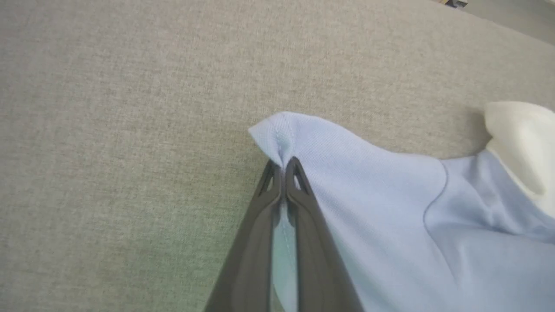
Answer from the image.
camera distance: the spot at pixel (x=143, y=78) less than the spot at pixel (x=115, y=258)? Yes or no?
No

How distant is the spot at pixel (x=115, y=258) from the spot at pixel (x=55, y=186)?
Approx. 5.7 cm

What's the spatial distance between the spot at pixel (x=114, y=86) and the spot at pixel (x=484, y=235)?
Approx. 26.9 cm

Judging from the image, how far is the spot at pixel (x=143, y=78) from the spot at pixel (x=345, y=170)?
Approx. 14.6 cm

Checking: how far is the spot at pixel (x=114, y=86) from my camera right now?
Approx. 13.5 cm

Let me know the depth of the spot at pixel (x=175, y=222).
Approx. 12.2 cm

